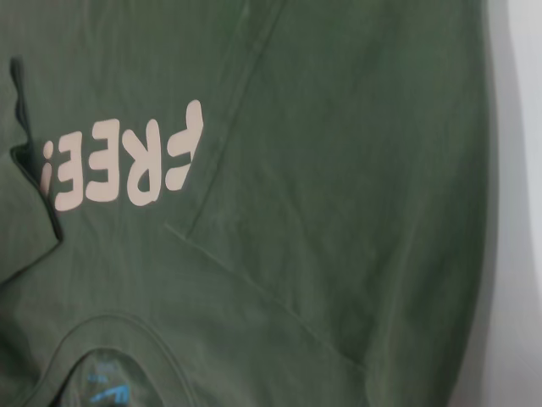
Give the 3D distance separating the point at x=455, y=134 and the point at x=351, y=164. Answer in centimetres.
approximately 4.4 cm
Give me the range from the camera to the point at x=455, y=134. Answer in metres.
approximately 0.195 m
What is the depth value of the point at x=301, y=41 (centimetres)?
approximately 24.2 cm
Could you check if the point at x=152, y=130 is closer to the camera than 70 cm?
yes
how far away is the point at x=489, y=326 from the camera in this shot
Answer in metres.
approximately 0.185 m
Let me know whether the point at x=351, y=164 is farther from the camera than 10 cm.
yes
